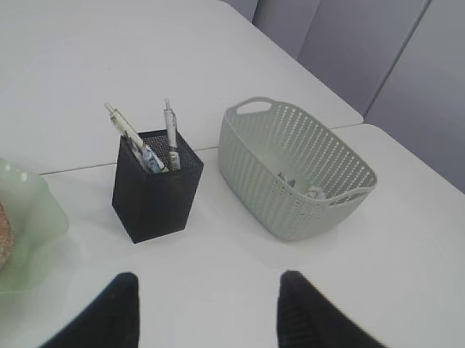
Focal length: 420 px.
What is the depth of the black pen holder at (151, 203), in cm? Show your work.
Real span: about 13.1 cm
Edges: (150, 239), (164, 130)
Span in pixels = sqrt((164 - 150)^2 + (239 - 130)^2) = 110 px
Distance from the camera = focal length * real span / span in pixels = 420 * 13.1 / 110 = 50.0 cm
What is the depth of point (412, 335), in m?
0.497
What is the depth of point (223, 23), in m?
1.100
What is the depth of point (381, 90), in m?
1.074
